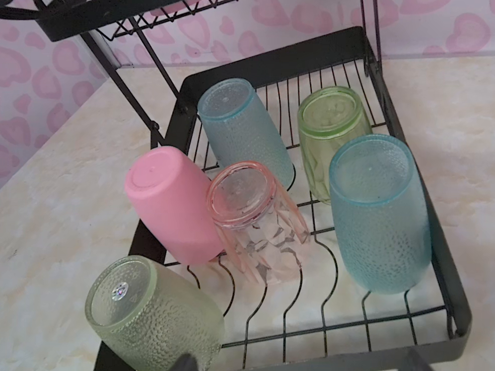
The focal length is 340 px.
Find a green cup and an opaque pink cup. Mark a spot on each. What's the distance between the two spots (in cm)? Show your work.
Green cup: at (332, 119), depth ≈ 30.8 cm
Opaque pink cup: at (167, 183), depth ≈ 29.2 cm
Offset in the image plane ≈ 15.4 cm
Depth offset = 30.8 − 29.2 = 1.6 cm
Straight-line distance = √(offset in the image plane² + depth offset²) = √(15.4² + 1.6²) = 15.5 cm
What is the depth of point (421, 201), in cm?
23.1
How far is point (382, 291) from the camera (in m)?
0.273
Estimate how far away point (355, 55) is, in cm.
50.4
